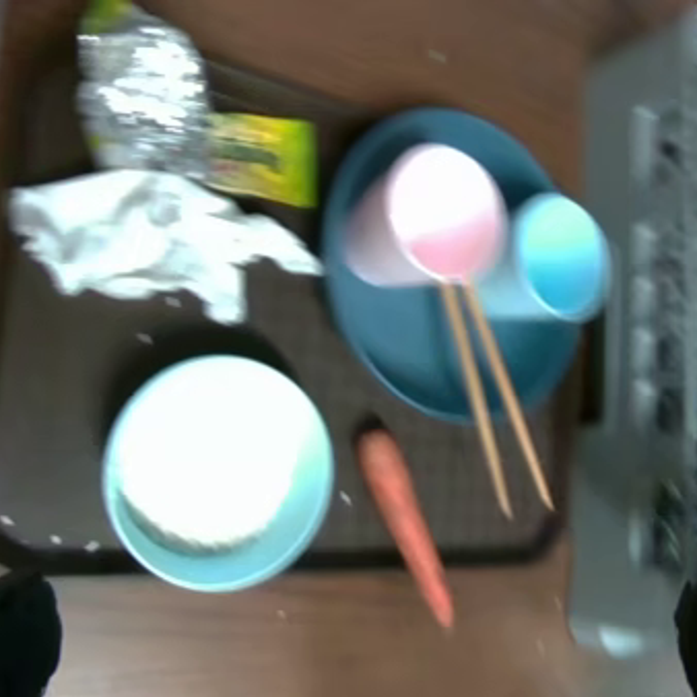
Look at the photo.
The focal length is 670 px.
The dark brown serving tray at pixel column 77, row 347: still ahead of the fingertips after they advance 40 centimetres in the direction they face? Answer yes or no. no
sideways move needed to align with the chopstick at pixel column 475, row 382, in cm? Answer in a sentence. The left-right offset of the chopstick at pixel column 475, row 382 with respect to the end effector is 6.8 centimetres to the right.
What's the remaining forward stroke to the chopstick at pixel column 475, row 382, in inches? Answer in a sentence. The remaining forward travel before the fingers are even with the chopstick at pixel column 475, row 382 is 12.3 inches.
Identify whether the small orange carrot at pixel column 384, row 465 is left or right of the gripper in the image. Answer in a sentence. Relative to the end effector, the small orange carrot at pixel column 384, row 465 falls on the right.
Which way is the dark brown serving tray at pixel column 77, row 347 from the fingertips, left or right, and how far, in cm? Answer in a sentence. The lateral offset of the dark brown serving tray at pixel column 77, row 347 from the gripper fingertips is 15.6 centimetres to the left.
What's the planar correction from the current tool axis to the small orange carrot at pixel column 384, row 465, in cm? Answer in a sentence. The sideways and vertical offset from the gripper's axis to the small orange carrot at pixel column 384, row 465 is 1.0 centimetres to the right and 16.3 centimetres down.
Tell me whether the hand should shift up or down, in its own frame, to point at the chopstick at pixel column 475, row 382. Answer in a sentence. In gripper coordinates, pointing straight at the chopstick at pixel column 475, row 382 requires the gripper to move down.
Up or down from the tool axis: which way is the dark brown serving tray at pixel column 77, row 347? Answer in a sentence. To aim directly at the dark brown serving tray at pixel column 77, row 347, the end effector must shift, in its own frame, down.
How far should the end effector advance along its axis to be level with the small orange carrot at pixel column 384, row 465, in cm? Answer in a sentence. Only counting the approach direction, the small orange carrot at pixel column 384, row 465 is forward of the fingertip plane by 27.9 centimetres.
